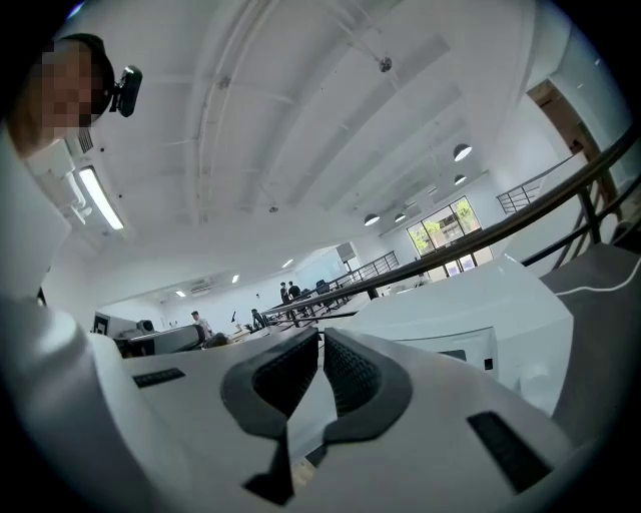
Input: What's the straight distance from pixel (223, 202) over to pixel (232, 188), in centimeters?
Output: It's about 51.2 centimeters.
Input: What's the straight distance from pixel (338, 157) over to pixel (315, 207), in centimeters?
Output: It's about 198.7 centimeters.
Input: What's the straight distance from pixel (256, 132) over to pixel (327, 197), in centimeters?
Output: It's about 328.7 centimeters.
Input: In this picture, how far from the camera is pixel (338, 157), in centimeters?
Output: 351.9 centimeters, roughly.
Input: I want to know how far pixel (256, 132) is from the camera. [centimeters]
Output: About 211.9 centimeters.
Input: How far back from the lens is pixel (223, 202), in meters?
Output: That's 3.319 meters.
